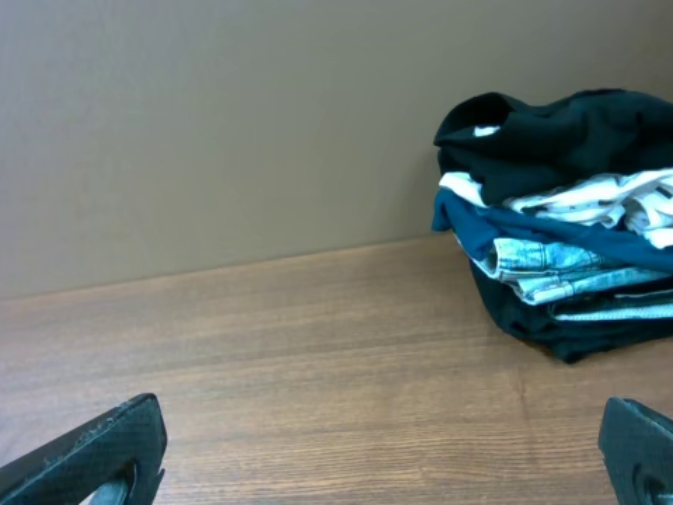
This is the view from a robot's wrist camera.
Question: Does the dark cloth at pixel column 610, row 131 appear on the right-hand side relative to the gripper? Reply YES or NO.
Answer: YES

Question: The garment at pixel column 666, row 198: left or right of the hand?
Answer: right

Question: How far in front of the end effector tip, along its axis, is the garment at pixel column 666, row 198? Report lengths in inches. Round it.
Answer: 11

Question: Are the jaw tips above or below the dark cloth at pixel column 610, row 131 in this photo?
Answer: below

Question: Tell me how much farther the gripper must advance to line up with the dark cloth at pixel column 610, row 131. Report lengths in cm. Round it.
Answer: 32

